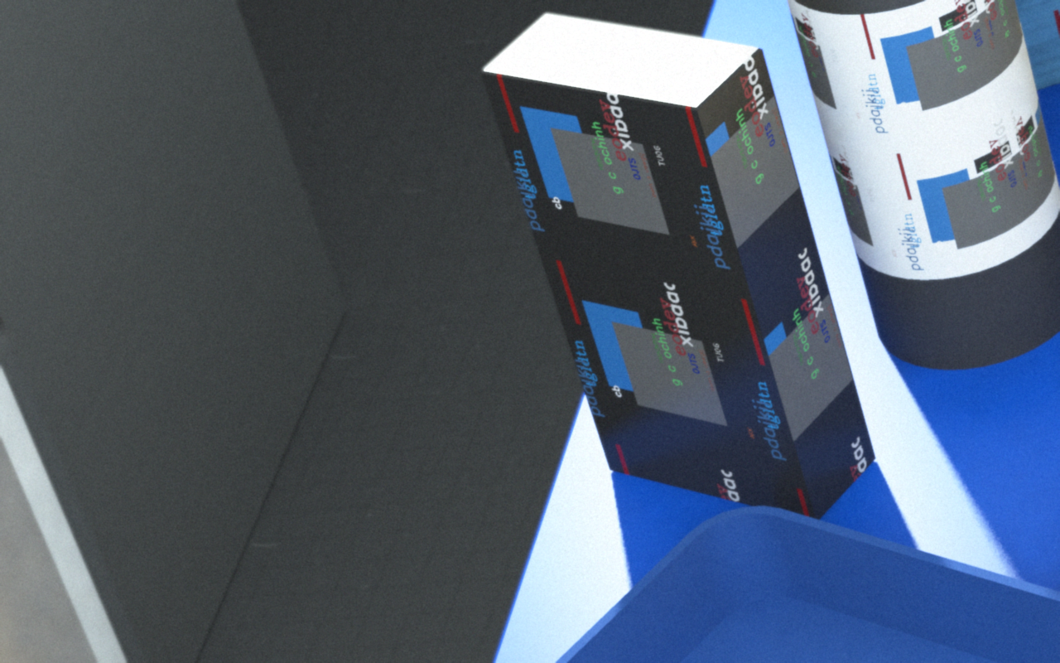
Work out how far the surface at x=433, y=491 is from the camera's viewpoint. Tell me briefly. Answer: I'd estimate 2.82 meters.
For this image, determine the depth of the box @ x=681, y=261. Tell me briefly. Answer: It's roughly 1.29 meters from the lens.
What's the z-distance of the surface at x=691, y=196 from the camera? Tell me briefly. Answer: It's about 1.27 meters away.
